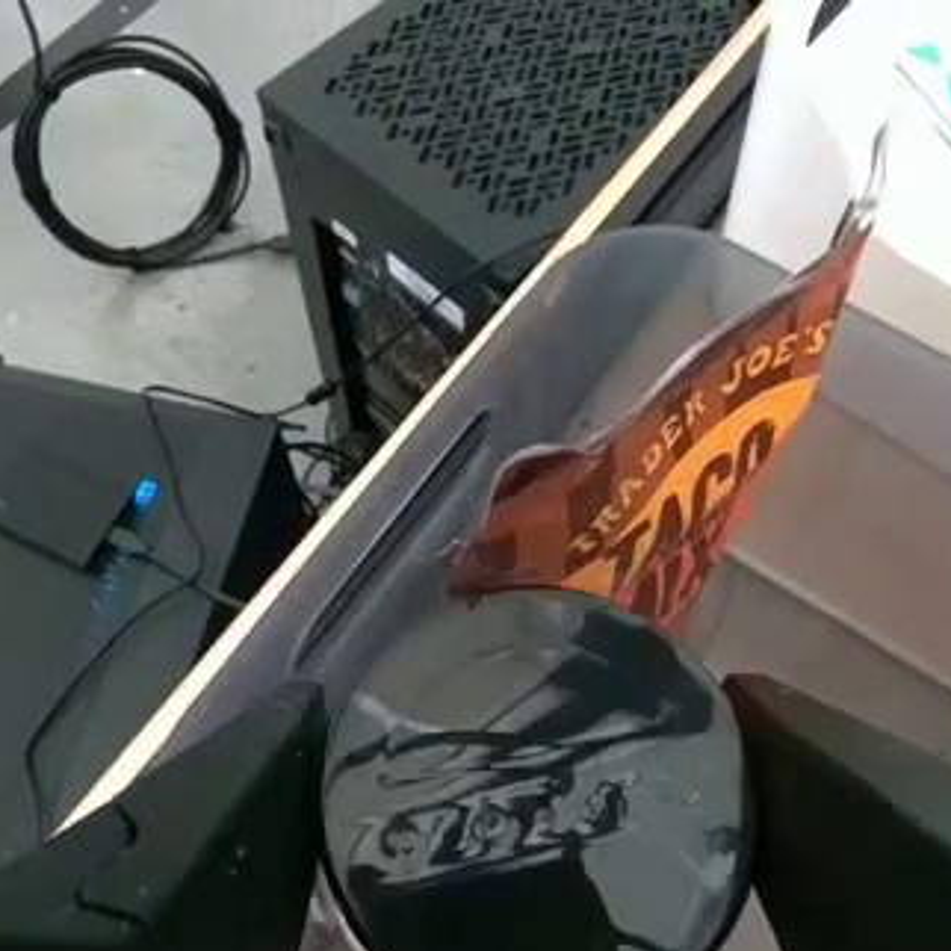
To center on the orange taco-seasoning packet near (x=674, y=485), the arm must translate right.
Seen from the camera, the orange taco-seasoning packet near (x=674, y=485) lies at a depth of 13.1 cm.
In image space, the end effector points at the orange taco-seasoning packet near (x=674, y=485) after moving up.
